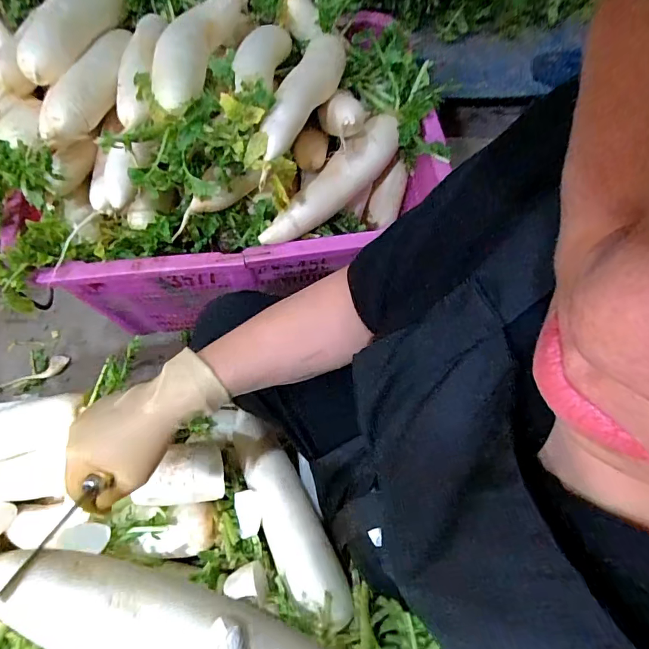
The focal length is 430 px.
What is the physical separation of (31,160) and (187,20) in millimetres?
303

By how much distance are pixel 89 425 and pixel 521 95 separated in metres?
1.239

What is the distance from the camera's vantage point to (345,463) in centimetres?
48.9

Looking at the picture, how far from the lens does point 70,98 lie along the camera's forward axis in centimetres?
51.4

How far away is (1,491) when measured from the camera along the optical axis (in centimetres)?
54.2

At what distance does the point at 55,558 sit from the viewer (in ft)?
0.929

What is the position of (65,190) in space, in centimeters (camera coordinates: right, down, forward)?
(-39.0, -20.1, 61.9)

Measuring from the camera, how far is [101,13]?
24.51 inches

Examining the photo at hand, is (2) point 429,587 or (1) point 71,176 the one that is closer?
(2) point 429,587

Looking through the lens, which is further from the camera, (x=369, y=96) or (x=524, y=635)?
(x=369, y=96)

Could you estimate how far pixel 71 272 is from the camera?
57.4 centimetres

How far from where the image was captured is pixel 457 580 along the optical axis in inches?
10.02

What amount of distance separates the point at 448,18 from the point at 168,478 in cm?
118.2

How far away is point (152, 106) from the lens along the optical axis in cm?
50.7

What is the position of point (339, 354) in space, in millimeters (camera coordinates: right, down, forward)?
(13, 29, 411)

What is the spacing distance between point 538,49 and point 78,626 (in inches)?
53.63

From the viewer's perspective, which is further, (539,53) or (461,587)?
(539,53)

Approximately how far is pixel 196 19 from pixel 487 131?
2.502 feet

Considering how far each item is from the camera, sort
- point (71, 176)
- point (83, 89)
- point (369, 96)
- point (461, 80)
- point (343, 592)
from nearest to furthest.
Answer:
1. point (343, 592)
2. point (83, 89)
3. point (71, 176)
4. point (369, 96)
5. point (461, 80)

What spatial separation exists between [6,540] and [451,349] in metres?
0.658

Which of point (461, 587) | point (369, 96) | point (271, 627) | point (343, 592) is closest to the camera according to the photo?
point (461, 587)

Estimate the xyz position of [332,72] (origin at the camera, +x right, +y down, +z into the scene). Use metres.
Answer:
(0.011, -0.391, 0.669)

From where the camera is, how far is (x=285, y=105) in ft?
1.764
